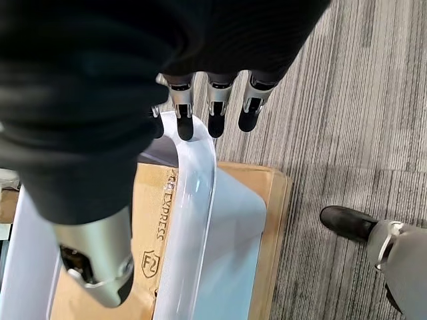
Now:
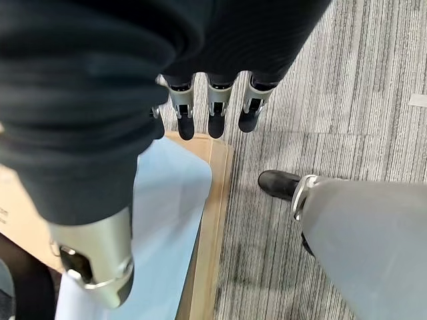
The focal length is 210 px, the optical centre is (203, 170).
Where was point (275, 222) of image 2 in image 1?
[339, 264]
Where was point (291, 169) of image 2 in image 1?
[359, 207]
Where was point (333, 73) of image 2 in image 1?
[408, 108]
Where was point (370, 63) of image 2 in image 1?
out of view
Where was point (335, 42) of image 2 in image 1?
[409, 77]
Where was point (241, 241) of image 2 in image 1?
[298, 280]
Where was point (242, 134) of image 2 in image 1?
[302, 166]
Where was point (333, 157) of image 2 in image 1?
[412, 197]
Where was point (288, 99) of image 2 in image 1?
[355, 133]
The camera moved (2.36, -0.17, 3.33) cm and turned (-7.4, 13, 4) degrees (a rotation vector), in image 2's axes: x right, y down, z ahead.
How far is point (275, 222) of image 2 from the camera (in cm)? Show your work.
In image 1: (339, 264)
Lens distortion: small
Without the rotation = (339, 264) rotated by (7.4, -13, -4) degrees = (279, 218)
Disparity in x = 279 − 275 = 4 px, too small to triangulate
Estimated depth ≈ 55.2 cm
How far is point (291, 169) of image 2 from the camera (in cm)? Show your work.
In image 1: (359, 207)
Lens distortion: small
Without the rotation = (359, 207) rotated by (7.4, -13, -4) degrees = (295, 169)
Disparity in x = 295 − 291 = 4 px, too small to triangulate
Estimated depth ≈ 54.4 cm
